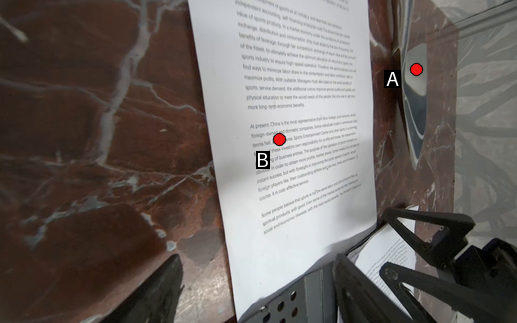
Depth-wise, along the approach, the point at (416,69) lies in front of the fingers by 8.4in.
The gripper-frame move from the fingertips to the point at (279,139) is 0.8in right, 1.4in up and 3.0in forward.
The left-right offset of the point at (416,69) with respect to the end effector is 8.9in right.
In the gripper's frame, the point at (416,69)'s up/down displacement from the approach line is 3.2in up.
